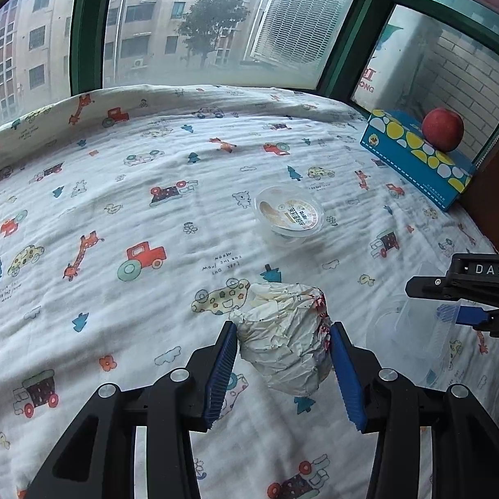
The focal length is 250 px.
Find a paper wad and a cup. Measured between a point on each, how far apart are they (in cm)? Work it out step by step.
Paper wad: pixel (286, 338), depth ≈ 11.4 cm
Cup: pixel (289, 216), depth ≈ 23.5 cm
Offset across the image ≈ 8.0 cm
Depth offset = 23.5 - 11.4 = 12.1 cm
Straight-line distance = √(offset across the image² + depth offset²) = √(8.0² + 12.1²) = 14.5 cm
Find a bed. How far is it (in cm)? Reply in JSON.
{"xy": [77, 215], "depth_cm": 19.1}
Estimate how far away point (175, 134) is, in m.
0.312
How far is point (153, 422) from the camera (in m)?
0.049
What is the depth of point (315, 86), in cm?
58.1
